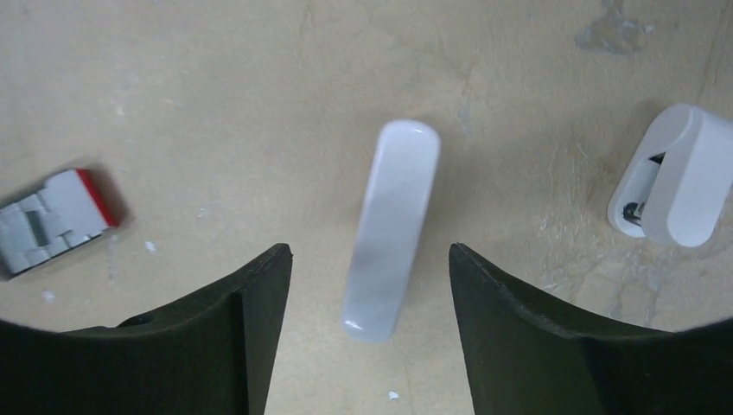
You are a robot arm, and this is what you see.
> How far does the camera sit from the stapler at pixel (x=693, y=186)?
Estimated at 16.2 cm.
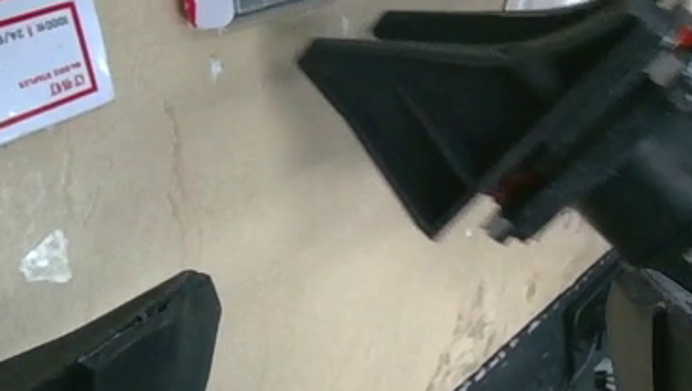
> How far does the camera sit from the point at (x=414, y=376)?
Estimated at 44.7 cm.
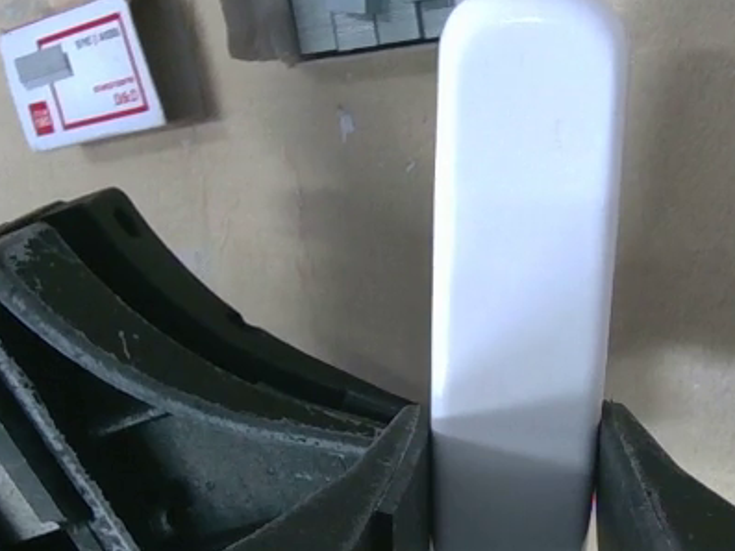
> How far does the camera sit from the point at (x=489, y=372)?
Estimated at 12.4 cm.
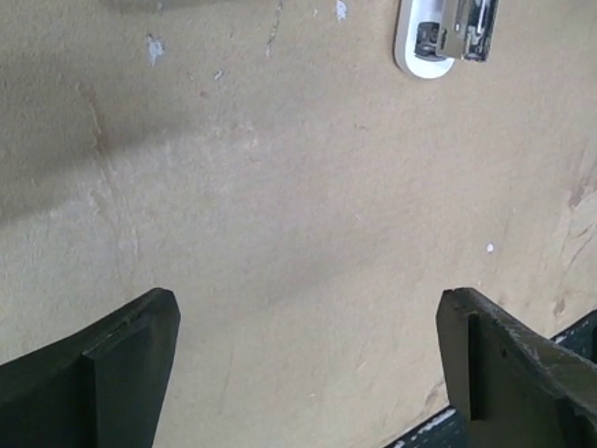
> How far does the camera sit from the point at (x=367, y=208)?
Estimated at 25.4 cm.
